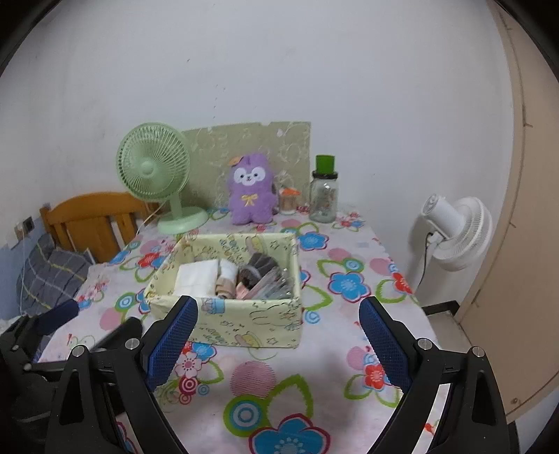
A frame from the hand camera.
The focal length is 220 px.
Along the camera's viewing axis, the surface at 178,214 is 0.613 meters out.
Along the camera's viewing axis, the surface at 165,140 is 0.423 meters out.
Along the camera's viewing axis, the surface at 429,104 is 0.517 meters out.
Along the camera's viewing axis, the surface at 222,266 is 0.324 meters out.
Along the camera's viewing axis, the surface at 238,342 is 0.259 meters out.
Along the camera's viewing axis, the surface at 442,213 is 0.542 meters out.
